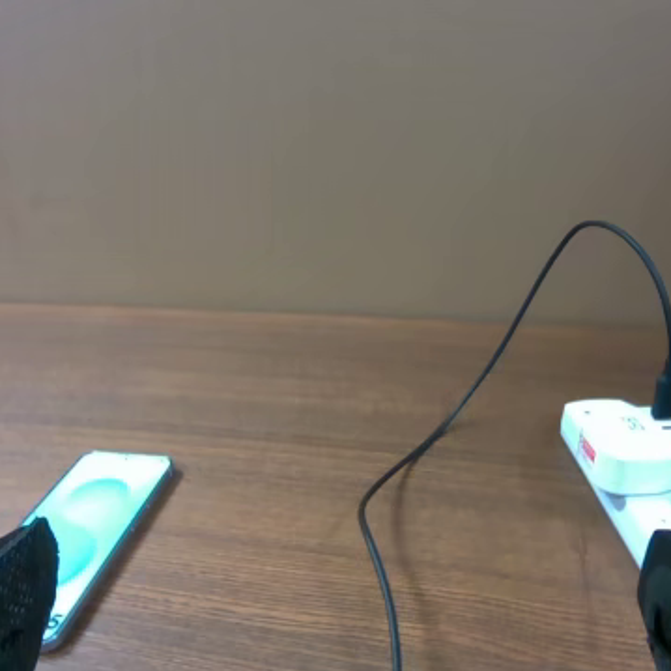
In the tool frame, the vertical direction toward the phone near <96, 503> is down.
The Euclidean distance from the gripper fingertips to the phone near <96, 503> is 32.7 cm.
